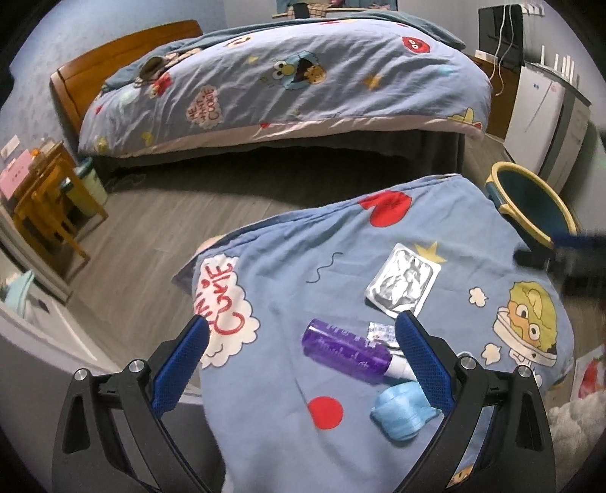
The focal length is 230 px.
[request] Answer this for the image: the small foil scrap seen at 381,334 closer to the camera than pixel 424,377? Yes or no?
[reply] No
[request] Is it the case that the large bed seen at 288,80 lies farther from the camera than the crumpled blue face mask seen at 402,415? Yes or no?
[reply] Yes
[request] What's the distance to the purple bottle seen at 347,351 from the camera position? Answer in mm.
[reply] 203
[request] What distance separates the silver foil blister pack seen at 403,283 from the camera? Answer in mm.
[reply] 258
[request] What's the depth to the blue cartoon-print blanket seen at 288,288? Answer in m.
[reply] 0.278
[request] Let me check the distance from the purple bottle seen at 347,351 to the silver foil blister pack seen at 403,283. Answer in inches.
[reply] 4.4
